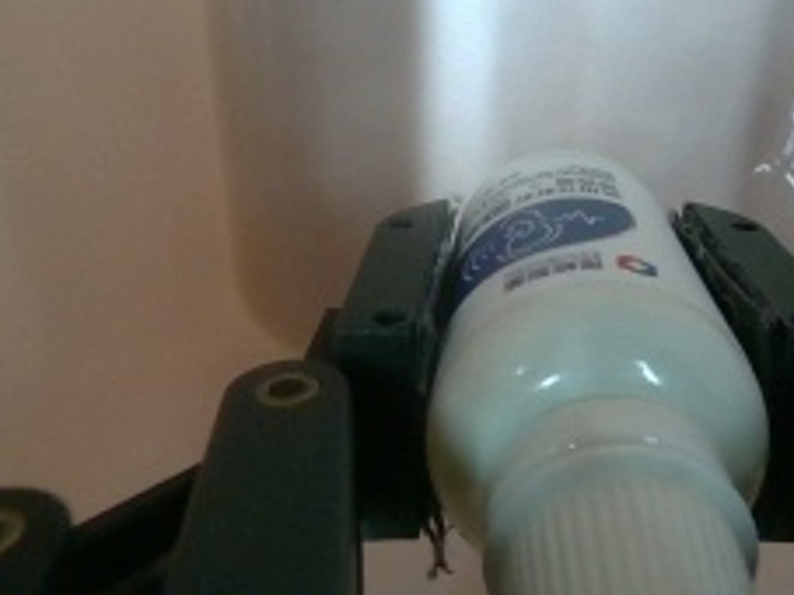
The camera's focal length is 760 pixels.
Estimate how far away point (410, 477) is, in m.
0.078
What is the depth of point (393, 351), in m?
0.076
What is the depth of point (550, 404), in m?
0.068
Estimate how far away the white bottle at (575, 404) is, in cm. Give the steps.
True size ≈ 3.1 cm
Edge pixels: (431, 404), (760, 404)
Size in the image = 760 - 431 = 329 px
Distance = focal length * true size / size in the image = 760 * 3.1 / 329 = 7.2 cm
